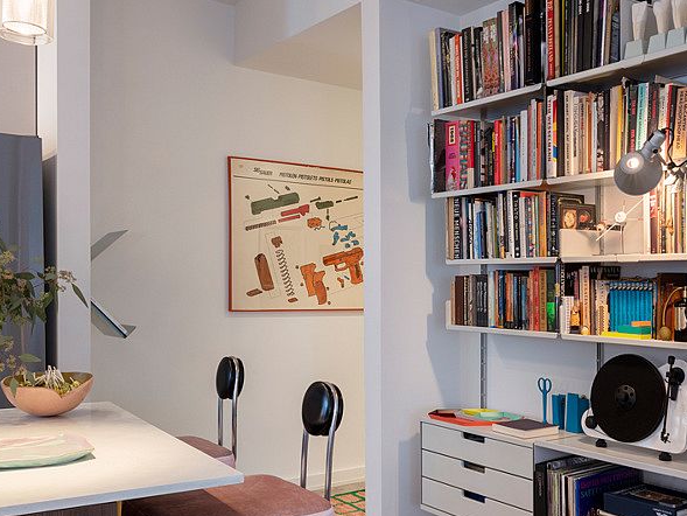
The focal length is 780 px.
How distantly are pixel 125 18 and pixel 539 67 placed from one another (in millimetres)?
2353

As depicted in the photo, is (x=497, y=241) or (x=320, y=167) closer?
(x=497, y=241)

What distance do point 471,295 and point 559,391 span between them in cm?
53

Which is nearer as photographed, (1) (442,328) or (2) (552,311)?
(2) (552,311)

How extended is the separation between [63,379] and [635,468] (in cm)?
188

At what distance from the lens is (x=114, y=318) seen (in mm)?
4157

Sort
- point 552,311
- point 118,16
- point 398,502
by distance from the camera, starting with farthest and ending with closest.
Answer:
point 118,16 > point 398,502 > point 552,311

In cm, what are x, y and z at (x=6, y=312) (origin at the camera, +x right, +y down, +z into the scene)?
(-95, 16, 232)

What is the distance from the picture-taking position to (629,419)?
2.48 meters

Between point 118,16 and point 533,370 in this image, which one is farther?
point 118,16

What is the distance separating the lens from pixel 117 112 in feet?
13.8

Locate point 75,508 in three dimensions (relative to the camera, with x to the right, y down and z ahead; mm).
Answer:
(-533, 501, 1605)

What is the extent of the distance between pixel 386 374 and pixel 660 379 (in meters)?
1.22

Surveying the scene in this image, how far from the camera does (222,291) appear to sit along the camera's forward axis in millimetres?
4493

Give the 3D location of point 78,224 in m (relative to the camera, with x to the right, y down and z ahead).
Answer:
(-1.09, -0.14, 3.35)

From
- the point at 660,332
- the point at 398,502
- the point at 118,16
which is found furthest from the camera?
the point at 118,16

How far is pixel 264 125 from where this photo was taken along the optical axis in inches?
183

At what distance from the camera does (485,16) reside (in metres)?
3.49

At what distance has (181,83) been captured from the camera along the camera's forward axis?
4.39 metres

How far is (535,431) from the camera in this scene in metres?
2.88

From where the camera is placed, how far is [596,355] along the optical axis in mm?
2914

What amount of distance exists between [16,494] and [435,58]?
244cm

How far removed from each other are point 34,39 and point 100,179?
80.2 inches
